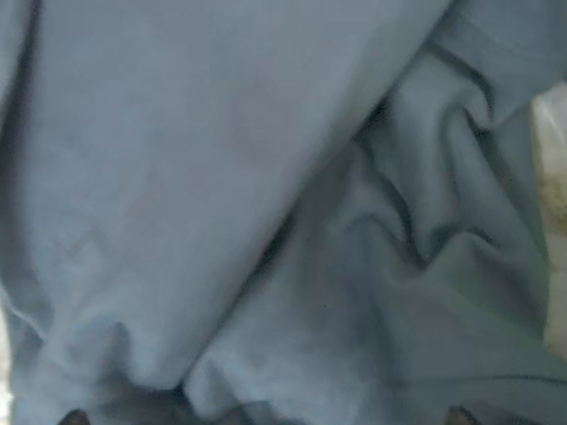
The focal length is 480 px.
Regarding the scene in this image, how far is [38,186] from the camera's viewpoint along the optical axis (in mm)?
189

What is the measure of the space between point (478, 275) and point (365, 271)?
3.7 cm

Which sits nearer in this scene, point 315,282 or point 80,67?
point 315,282

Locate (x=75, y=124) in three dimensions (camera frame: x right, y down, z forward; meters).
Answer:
(-0.085, -0.034, 0.189)

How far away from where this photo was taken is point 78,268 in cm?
17.9

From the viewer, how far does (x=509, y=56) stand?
0.167 meters

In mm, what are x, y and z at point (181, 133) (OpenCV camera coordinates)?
(-39, -29, 181)

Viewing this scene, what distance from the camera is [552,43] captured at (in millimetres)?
163

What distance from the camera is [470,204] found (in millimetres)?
167

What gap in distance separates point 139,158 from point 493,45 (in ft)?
0.447

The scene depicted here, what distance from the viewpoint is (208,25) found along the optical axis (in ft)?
0.602

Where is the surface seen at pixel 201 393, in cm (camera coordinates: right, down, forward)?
(-2.9, 5.7, 17.0)

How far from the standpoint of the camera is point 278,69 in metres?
0.177

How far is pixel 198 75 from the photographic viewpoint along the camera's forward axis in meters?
0.182

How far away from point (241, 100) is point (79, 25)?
0.079m

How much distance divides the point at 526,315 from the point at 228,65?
5.16 inches

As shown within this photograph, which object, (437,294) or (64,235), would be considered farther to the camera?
(64,235)

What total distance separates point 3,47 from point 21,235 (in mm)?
78

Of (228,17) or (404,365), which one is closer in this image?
(404,365)

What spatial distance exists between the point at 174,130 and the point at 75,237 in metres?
0.054

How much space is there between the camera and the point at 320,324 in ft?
0.555
